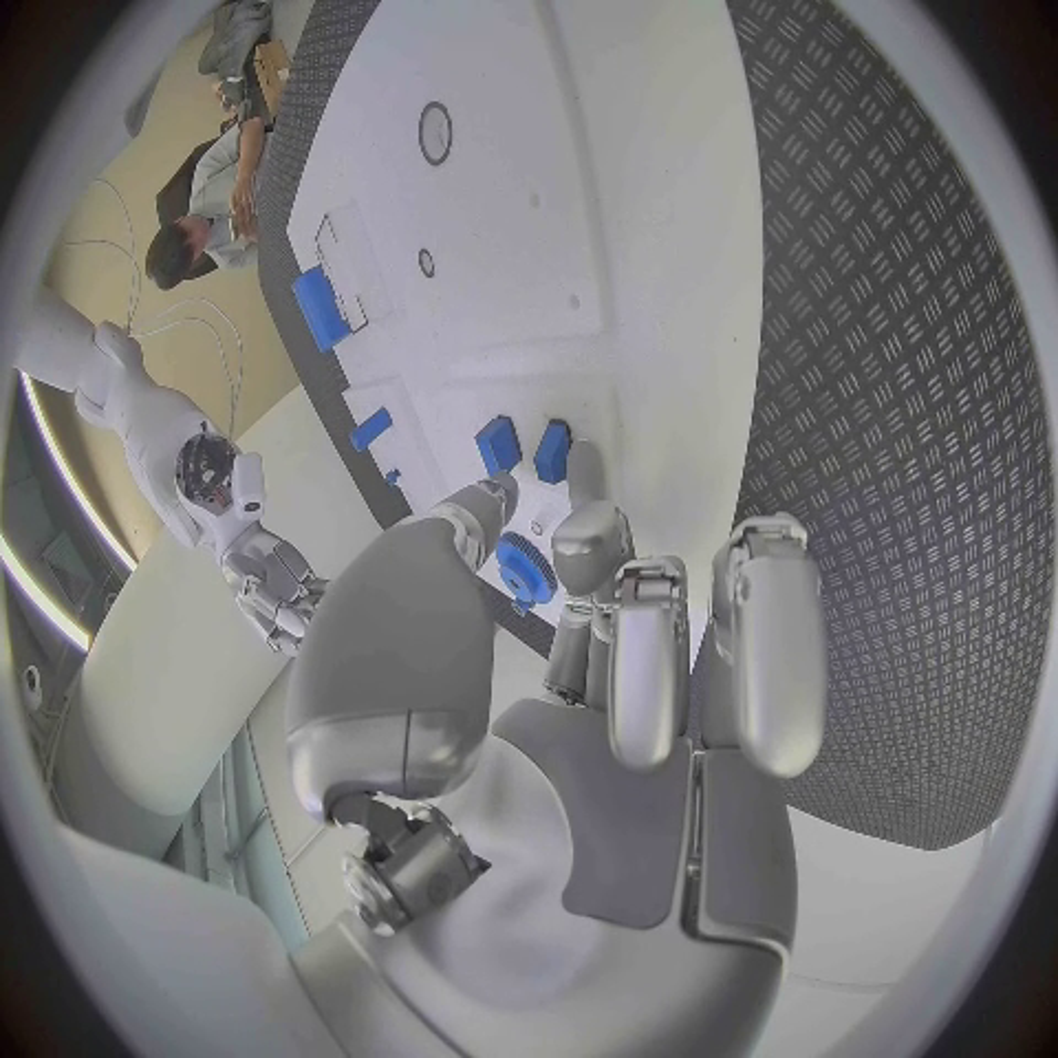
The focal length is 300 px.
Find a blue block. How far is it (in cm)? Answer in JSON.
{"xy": [501, 450], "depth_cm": 15.0}
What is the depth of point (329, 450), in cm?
134.9
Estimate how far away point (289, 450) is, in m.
1.272
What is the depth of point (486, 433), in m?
0.148
